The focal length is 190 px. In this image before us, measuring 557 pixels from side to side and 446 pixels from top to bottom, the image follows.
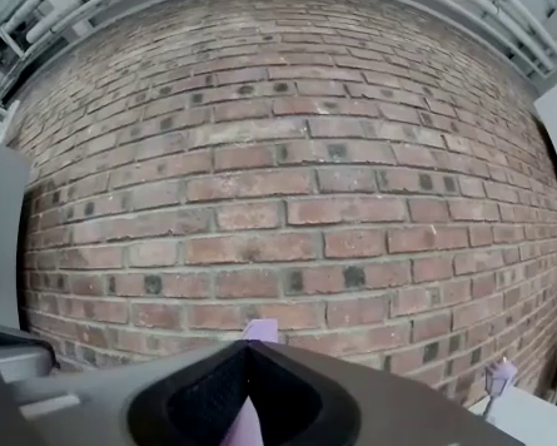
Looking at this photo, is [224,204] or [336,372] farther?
[224,204]

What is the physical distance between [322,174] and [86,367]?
691 mm

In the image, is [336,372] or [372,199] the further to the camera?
[372,199]

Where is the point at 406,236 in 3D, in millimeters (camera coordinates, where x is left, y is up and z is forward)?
(-249, -20, 342)

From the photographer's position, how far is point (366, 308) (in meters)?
0.308

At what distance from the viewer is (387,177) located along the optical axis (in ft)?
1.201

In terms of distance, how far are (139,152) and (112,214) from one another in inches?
6.05

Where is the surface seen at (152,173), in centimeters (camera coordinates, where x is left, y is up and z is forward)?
(25.7, 11.0, 33.6)

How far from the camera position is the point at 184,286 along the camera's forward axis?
293 mm

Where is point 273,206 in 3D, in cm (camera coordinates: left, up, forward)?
(0.8, 3.0, 33.5)

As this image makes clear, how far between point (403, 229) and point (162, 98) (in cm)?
62.2

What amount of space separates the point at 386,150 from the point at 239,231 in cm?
34.7

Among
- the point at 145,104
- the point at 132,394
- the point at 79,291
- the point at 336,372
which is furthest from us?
the point at 145,104

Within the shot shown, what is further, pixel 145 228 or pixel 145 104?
pixel 145 104

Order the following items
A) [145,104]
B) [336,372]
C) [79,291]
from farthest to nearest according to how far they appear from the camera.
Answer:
[145,104] > [79,291] > [336,372]

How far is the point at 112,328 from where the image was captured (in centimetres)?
26.0

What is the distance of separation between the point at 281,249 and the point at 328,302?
0.402ft

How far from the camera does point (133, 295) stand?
0.280m

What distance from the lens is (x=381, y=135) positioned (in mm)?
388

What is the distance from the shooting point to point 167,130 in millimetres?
360

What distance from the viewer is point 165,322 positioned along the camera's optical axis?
0.276 m

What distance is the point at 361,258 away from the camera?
0.326 m

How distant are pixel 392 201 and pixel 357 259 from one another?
140 mm
